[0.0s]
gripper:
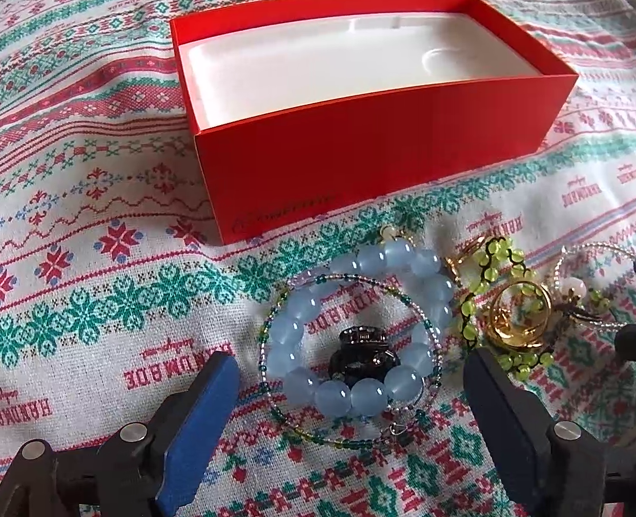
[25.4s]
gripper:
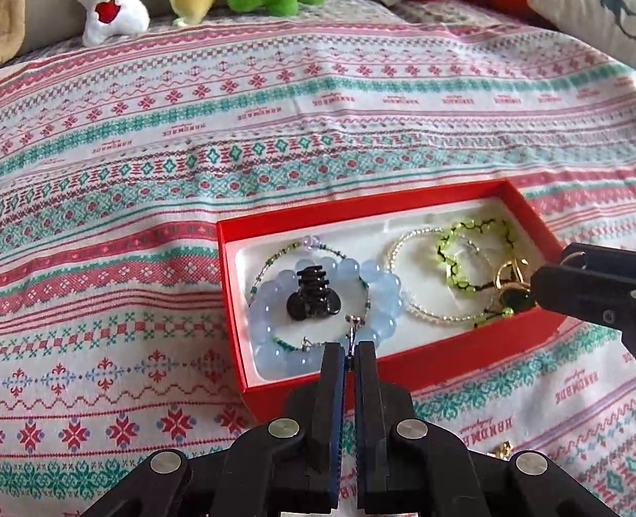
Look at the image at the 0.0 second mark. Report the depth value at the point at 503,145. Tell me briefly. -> It's about 16.4 cm away.
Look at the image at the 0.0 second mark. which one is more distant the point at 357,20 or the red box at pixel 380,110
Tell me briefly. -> The point at 357,20 is more distant.
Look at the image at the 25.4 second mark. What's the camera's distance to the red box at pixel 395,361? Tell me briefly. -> About 14.5 cm from the camera.
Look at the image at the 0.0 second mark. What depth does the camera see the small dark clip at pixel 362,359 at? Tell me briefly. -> It's about 11.9 cm away.
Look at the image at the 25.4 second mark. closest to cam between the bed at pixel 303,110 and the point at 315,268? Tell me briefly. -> the point at 315,268
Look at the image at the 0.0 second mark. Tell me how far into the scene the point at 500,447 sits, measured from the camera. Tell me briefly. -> Around 7.8 cm.
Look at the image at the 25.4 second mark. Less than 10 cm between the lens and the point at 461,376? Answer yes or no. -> no
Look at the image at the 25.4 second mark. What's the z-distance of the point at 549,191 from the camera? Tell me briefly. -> It's 28.1 cm away.
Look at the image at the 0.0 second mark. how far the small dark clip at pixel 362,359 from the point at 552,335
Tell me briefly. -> I'd say 8.0 cm.
